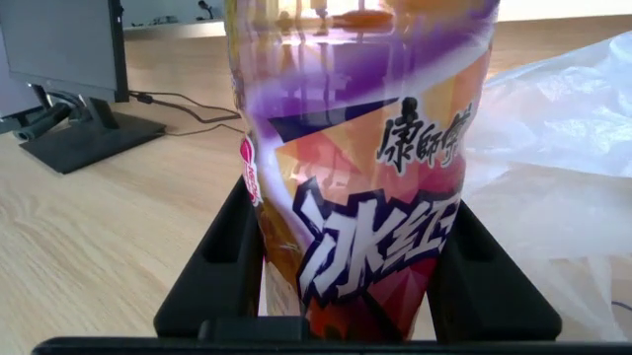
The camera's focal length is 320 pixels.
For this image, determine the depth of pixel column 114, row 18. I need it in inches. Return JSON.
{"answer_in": 15.0}
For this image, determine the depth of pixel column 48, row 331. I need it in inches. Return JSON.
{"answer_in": 9.3}
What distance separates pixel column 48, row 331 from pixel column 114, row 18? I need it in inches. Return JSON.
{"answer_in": 13.4}
